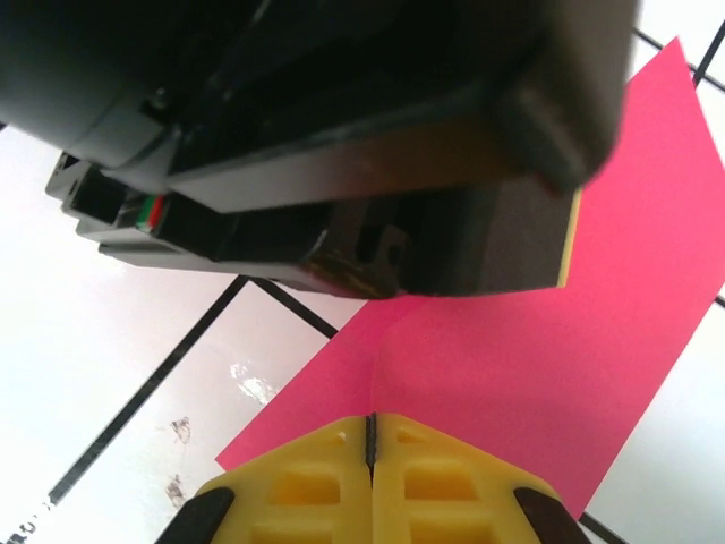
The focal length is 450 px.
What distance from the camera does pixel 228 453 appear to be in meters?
0.13

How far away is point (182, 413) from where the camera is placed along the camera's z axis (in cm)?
13.4

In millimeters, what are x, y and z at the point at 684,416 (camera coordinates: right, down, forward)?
(114, 49, 156)

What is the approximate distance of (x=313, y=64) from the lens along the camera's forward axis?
0.04m

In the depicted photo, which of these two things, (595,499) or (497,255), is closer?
(497,255)

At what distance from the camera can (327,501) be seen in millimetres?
72

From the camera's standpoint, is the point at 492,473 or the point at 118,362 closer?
the point at 492,473

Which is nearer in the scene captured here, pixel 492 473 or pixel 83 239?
pixel 492 473

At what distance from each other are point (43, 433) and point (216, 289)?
63mm

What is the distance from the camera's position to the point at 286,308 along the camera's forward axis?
14.8cm

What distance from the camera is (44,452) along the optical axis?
0.414ft

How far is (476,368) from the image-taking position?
150 mm

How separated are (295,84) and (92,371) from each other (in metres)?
0.13

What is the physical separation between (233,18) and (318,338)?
116 millimetres

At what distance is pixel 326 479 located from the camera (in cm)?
7.0

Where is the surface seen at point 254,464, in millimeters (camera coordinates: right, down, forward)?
(-17, 30, 71)

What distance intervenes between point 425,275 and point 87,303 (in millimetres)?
123
